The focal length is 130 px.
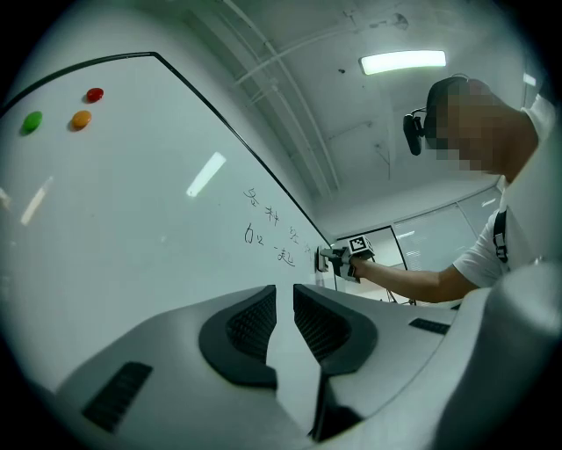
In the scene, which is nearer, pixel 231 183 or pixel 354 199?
pixel 231 183

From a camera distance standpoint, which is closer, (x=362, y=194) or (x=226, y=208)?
(x=226, y=208)

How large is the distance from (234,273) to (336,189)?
2.786 m

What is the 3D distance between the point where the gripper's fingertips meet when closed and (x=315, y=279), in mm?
447

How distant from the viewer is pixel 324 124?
171.1 cm

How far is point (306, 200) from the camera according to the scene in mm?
2336

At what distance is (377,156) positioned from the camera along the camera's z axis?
6.683 feet

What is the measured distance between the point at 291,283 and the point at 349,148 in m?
2.501

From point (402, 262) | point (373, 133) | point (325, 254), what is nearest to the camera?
point (325, 254)

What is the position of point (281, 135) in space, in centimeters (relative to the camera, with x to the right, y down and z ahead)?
(-1.1, -137.6, 187.1)

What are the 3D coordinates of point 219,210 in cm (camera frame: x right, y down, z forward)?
(-11.2, -2.2, 22.3)

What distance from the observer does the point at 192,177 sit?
192mm

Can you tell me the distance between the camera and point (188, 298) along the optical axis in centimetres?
13.5

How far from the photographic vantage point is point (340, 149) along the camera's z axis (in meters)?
2.047

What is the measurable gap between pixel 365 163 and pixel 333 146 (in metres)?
0.785

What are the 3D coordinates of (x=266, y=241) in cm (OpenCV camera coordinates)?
(-3.7, 4.4, 31.4)

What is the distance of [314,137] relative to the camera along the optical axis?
185.8 cm

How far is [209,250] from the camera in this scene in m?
0.185

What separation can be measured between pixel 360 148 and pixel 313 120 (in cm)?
106.5

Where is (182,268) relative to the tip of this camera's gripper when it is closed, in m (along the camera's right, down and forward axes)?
(-0.137, 0.006, 0.033)

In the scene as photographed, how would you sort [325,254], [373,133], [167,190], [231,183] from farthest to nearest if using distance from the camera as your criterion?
[373,133] > [325,254] > [231,183] > [167,190]

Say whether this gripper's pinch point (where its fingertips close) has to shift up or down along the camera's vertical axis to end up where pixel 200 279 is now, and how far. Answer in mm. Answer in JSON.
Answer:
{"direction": "down", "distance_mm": 26}

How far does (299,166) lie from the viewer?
229.6 cm

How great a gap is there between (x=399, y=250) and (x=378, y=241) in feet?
1.131

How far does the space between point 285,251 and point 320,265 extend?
221 mm

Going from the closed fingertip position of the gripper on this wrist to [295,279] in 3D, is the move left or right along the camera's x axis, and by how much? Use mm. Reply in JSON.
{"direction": "right", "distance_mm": 31}
